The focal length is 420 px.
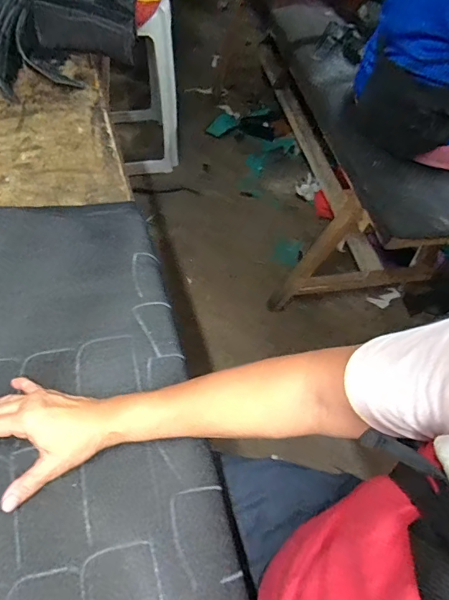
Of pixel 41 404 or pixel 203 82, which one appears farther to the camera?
pixel 203 82

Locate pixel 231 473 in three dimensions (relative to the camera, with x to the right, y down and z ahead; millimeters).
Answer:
(8, 212, 504)

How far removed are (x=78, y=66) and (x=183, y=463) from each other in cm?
73.4

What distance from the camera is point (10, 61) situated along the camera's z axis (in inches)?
28.93

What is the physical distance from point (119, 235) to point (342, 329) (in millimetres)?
1079

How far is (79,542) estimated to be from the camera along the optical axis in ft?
1.112

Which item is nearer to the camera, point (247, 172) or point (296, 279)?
point (296, 279)

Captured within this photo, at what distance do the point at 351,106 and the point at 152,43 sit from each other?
686mm

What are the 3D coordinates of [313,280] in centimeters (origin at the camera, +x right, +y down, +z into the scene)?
(25.8, -5.3, 127.6)

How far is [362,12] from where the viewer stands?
189.4cm

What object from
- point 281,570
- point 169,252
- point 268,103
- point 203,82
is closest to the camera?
point 281,570

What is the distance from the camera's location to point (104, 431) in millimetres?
367

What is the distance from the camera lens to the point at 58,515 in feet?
1.156

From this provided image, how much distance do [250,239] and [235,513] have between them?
125.6 centimetres

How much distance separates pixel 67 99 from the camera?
28.07 inches

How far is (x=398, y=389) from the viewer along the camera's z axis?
295 mm

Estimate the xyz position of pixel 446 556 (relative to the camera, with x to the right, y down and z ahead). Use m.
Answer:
(0.107, 0.125, 0.210)

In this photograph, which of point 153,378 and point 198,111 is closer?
point 153,378

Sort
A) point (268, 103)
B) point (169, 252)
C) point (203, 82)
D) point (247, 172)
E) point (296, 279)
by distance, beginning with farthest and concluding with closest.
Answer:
point (203, 82), point (268, 103), point (247, 172), point (169, 252), point (296, 279)

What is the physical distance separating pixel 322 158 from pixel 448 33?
0.675 m

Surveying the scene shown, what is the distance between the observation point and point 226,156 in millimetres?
1838

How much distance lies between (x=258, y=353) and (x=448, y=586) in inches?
45.73

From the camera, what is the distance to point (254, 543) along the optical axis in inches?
17.66
